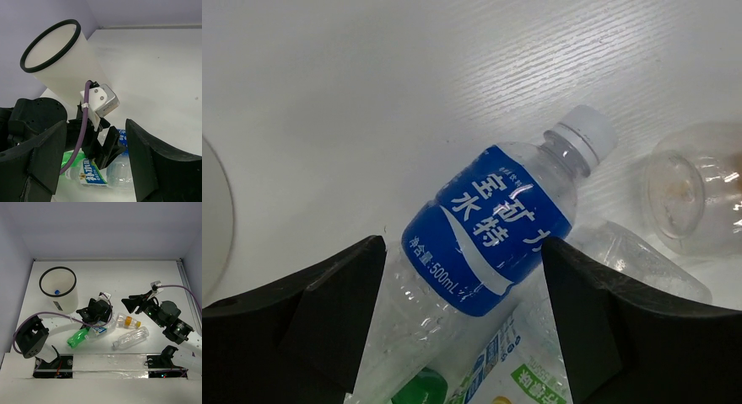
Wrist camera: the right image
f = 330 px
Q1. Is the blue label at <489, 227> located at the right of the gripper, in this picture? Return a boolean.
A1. True

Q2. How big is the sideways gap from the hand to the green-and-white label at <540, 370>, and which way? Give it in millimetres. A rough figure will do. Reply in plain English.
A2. 35 mm to the right, approximately.

